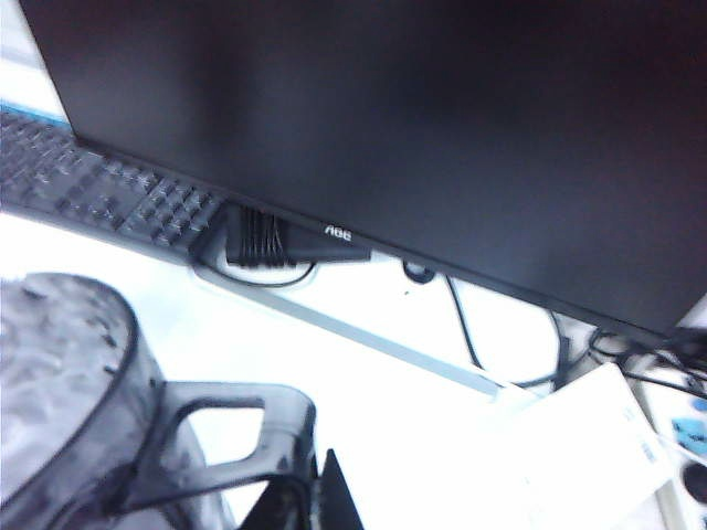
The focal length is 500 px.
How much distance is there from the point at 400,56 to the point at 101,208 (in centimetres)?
37.2

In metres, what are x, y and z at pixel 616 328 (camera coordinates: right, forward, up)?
(0.195, 0.384, -0.049)

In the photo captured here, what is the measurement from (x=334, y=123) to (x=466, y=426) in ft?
0.89

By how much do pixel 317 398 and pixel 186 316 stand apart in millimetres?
151

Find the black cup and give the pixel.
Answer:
[66,385]

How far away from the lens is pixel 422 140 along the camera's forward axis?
1.053 ft

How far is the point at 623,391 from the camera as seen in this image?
44.8 centimetres

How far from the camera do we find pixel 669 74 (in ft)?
0.78

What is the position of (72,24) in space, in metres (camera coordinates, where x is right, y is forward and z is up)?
(-0.206, 0.361, 0.171)

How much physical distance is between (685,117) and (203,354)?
398mm

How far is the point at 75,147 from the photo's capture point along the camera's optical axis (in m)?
0.58

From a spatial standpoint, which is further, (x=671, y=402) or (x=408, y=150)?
(x=671, y=402)

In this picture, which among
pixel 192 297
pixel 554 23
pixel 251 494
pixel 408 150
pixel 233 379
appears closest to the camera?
pixel 554 23

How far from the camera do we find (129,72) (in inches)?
14.77

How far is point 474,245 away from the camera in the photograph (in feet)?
1.23

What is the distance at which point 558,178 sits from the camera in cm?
30.3

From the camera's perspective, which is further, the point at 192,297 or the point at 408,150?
the point at 192,297

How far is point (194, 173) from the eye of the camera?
1.443ft
